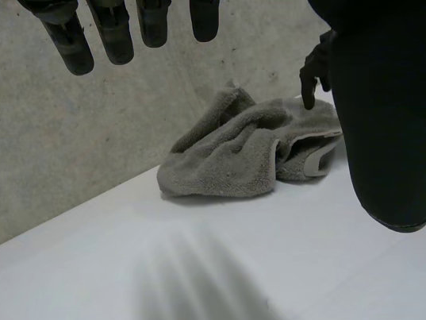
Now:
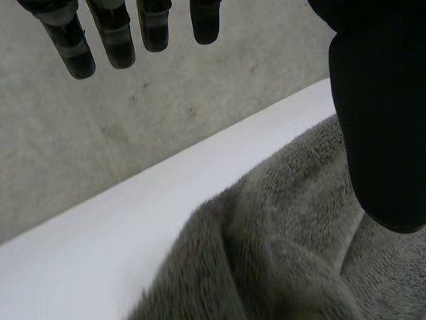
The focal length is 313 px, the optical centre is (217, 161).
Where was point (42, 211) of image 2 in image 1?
[145, 161]
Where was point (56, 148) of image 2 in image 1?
[158, 105]
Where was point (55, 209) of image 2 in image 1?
[155, 159]
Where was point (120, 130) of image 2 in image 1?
[211, 91]
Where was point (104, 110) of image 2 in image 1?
[197, 72]
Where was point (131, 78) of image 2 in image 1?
[221, 42]
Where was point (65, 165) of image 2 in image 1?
[164, 121]
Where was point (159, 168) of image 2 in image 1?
hidden
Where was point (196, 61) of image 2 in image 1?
[278, 27]
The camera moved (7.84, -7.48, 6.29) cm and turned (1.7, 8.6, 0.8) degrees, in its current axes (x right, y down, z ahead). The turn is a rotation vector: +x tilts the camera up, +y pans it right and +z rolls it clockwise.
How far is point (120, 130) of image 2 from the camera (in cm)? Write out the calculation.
In image 1: (211, 91)
Lens distortion: small
With the camera's turn undone = (211, 91) rotated by (-1.7, -8.6, -0.8) degrees = (163, 100)
Shift in x = 163 - 120 = 43 px
Pixels from centre = 163 - 217 = -54 px
Depth = (focal length · move right - pixels from centre · move ahead) / shift = (313 · 7.84 - (-54) · 6.29) / 43 = (2453.92 - (-339.66)) / 43 = 2793.58 / 43 = 65.0 cm
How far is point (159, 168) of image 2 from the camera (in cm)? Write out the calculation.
In image 1: hidden, so can't triangulate
Depth by eye ≈ 67.7 cm
